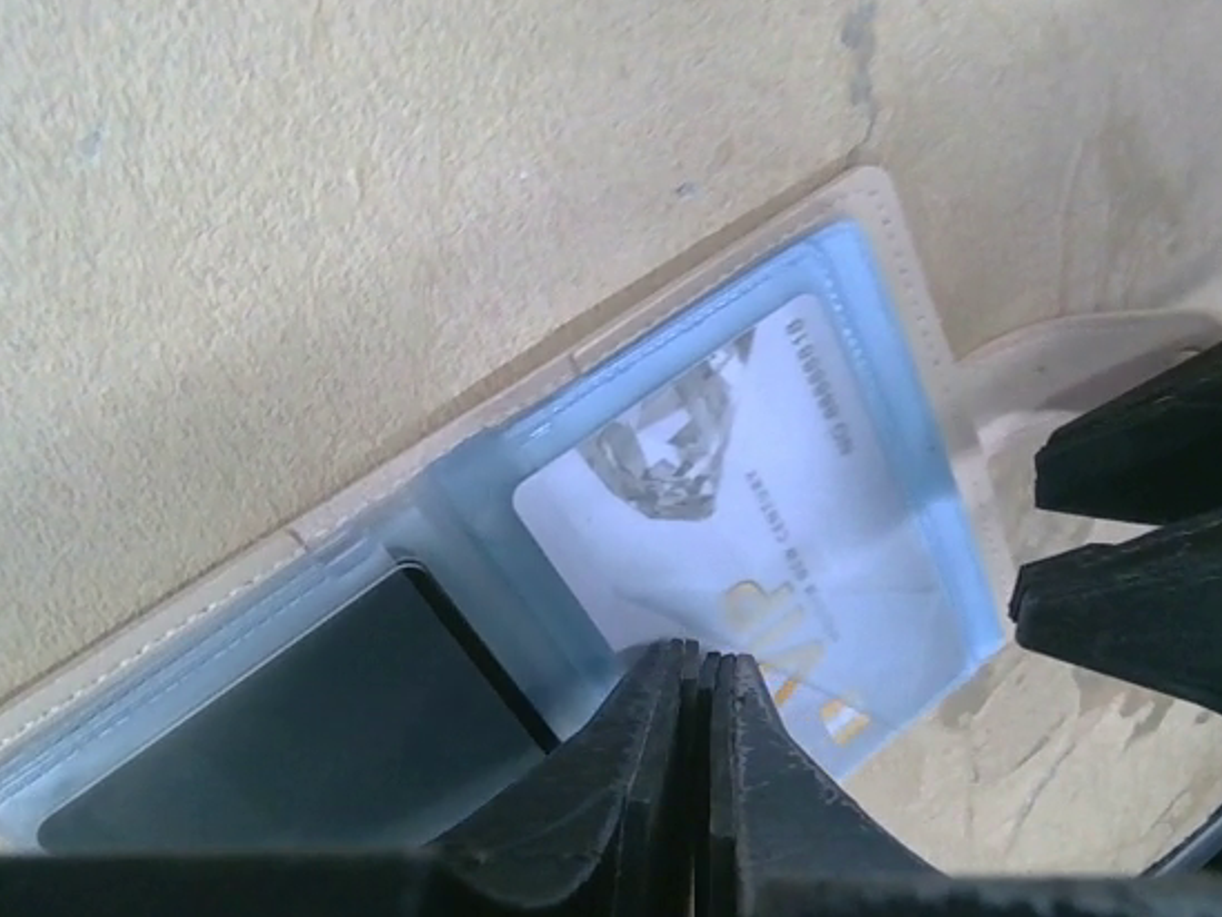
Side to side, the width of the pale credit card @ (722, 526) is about 53 millimeters.
